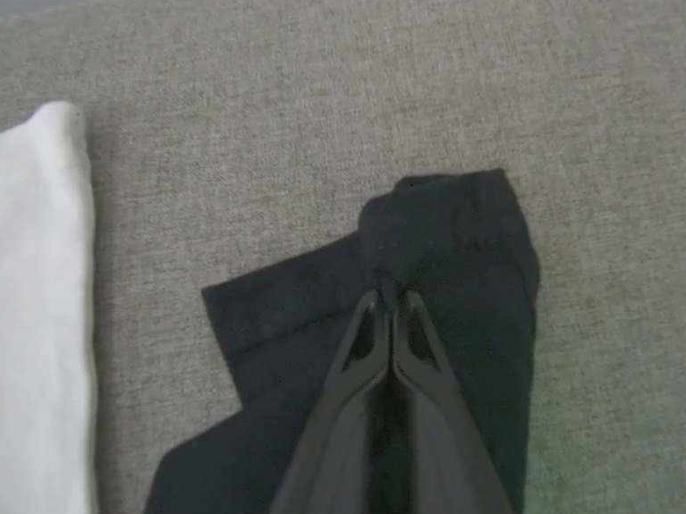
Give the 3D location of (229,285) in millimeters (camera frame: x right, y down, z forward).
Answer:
(-31, 8, 124)

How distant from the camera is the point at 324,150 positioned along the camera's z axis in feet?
0.435

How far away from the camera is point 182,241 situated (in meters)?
0.128

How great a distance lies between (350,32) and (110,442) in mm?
140

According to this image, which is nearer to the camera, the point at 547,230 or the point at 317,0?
the point at 547,230

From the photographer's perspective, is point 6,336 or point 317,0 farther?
point 317,0

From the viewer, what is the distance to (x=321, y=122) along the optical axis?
13.6 centimetres

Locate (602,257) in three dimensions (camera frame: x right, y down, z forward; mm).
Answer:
(74, 0, 120)

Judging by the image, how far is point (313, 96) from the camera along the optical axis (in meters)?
0.138

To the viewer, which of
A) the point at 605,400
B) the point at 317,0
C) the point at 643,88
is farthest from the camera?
the point at 317,0

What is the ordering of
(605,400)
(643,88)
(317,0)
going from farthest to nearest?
(317,0)
(643,88)
(605,400)

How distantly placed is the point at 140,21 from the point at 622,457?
0.203m

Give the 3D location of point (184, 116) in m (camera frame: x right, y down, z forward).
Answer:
(-0.049, -0.044, 0.140)

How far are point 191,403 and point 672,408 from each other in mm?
127

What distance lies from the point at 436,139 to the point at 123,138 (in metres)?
0.095

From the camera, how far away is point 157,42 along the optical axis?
0.500 feet

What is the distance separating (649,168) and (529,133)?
39 mm

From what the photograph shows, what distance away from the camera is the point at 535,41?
0.139m

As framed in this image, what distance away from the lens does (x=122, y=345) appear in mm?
122

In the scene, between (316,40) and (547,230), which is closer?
(547,230)

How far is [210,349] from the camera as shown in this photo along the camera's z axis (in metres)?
0.120

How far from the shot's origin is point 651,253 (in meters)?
0.119

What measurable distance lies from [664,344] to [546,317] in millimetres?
34
